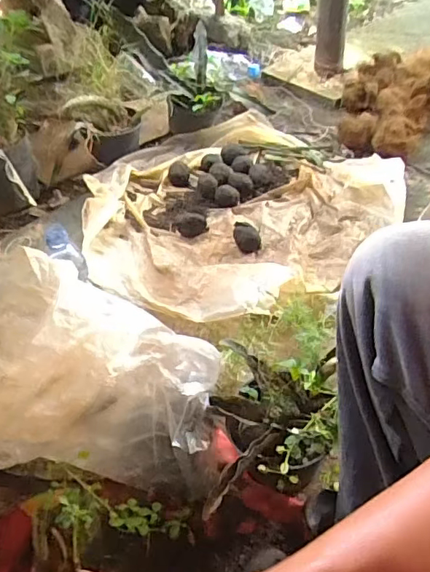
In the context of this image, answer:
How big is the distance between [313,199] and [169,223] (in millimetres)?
331

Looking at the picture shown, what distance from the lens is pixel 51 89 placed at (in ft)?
4.77

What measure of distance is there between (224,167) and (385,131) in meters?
0.39

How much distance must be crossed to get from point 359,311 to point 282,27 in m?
1.94

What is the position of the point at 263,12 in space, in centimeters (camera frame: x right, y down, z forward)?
(19.2, -105.7, 213.4)

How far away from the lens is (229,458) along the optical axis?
74.1cm

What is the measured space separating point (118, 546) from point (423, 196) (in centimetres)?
94.9

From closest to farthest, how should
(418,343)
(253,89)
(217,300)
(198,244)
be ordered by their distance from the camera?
(418,343)
(217,300)
(198,244)
(253,89)

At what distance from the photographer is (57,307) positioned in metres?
0.56

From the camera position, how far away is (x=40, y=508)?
2.204 feet

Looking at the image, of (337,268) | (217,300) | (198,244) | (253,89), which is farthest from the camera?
(253,89)

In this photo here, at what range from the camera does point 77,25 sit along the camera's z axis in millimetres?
1691

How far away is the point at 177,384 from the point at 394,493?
0.32 m

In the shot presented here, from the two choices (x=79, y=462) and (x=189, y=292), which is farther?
(x=189, y=292)

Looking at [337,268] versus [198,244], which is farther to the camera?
[198,244]

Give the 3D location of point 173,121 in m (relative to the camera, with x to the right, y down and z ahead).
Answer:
(-0.100, -0.403, 1.347)

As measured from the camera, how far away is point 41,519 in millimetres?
669

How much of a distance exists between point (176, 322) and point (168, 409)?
0.31m

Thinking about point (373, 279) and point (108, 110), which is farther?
point (108, 110)

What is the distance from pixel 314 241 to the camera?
1079 mm

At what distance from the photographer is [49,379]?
544 mm

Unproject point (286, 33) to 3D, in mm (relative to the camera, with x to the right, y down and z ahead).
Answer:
(275, -953, 2067)

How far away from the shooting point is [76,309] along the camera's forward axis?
566 mm
